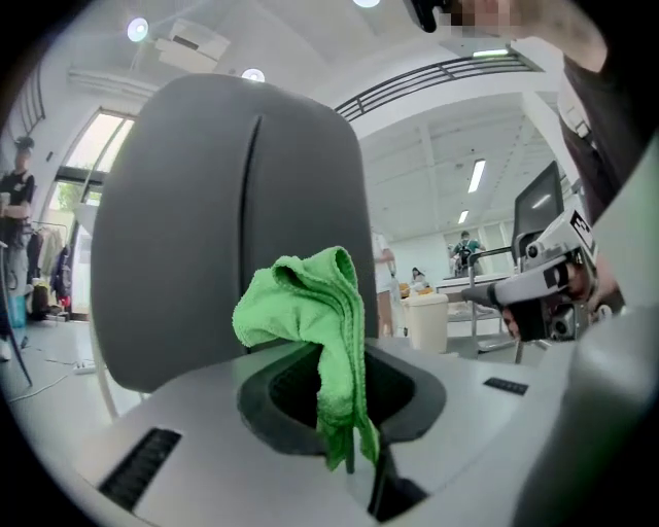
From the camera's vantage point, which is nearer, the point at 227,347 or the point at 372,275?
the point at 227,347

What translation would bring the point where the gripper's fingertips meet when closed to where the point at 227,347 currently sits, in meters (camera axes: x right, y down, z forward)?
(-0.111, 0.030, 0.013)

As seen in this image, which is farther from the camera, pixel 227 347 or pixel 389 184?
pixel 389 184

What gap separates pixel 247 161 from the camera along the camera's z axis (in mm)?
126

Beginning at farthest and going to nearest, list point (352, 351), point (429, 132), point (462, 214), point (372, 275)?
point (462, 214)
point (429, 132)
point (372, 275)
point (352, 351)

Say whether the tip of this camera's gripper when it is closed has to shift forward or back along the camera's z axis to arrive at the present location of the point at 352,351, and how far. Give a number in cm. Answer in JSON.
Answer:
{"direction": "back", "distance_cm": 2.4}

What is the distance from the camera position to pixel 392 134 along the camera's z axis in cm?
164.2

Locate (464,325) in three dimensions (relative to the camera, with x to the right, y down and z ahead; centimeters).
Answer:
(117.0, 56.4, 107.3)

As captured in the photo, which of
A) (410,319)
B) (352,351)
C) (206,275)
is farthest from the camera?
(410,319)

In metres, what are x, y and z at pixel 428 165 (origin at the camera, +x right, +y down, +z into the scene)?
(1.721, -1.737, 2.253)

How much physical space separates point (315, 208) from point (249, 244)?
0.082 m

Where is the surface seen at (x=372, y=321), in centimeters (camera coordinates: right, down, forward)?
(6.2, 9.3, 23.0)

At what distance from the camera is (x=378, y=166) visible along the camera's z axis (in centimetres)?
257.2

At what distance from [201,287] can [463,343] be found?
1.484 m

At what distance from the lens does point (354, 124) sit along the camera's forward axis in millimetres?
1875

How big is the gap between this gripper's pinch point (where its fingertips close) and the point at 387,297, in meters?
1.739

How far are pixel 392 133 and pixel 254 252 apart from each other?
2421 mm

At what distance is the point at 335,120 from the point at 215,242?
0.760 feet

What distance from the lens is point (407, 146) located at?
6.728 ft

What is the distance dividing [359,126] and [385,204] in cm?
244.0

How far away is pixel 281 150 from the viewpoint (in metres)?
0.145

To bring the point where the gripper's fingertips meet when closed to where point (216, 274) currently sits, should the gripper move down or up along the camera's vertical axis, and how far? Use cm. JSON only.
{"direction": "up", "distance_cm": 4.3}

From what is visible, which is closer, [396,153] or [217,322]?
[217,322]

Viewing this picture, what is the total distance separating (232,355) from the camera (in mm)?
127

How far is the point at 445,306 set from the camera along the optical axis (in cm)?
89.3

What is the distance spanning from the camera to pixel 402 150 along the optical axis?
215.2 cm

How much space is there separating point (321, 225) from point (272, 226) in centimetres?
5.7
